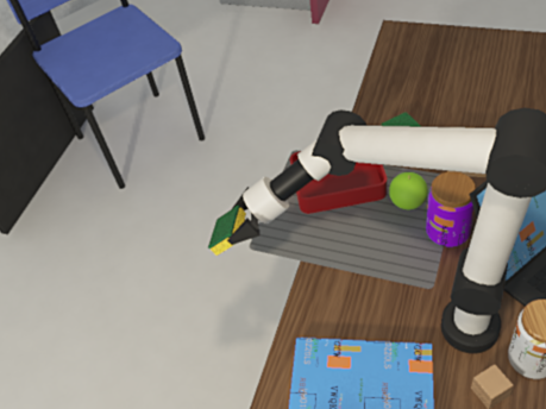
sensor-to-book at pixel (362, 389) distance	112.6 centimetres
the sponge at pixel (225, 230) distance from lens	120.0 centimetres
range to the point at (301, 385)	114.4 centimetres
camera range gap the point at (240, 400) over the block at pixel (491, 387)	88.8 centimetres
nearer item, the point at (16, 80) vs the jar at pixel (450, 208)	The jar at pixel (450, 208)
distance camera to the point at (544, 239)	126.6 centimetres
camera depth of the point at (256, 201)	116.8 centimetres
